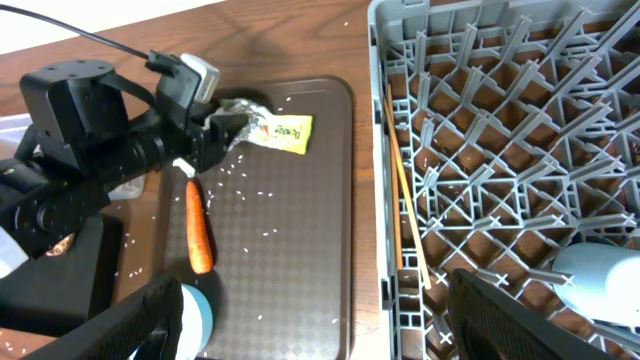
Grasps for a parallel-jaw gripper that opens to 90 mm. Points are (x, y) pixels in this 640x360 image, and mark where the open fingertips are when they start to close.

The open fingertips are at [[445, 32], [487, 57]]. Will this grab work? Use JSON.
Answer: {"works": true}

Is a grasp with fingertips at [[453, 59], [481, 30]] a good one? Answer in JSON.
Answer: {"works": true}

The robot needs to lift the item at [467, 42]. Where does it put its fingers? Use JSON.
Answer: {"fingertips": [[446, 37], [487, 49]]}

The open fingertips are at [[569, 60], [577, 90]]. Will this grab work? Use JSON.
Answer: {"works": true}

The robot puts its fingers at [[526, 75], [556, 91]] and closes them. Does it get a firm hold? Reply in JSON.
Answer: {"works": false, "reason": "misses"}

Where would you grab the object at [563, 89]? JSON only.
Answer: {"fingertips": [[561, 66], [592, 84]]}

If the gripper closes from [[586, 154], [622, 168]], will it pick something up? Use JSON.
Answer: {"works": true}

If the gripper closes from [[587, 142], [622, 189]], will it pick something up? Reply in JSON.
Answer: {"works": true}

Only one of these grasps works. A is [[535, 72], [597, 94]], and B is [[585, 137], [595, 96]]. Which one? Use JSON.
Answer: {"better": "B", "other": "misses"}

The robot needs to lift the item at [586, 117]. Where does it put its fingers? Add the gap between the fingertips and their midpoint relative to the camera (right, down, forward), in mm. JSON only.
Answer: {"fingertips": [[559, 105], [625, 129]], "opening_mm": 61, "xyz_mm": [279, -62, 327]}

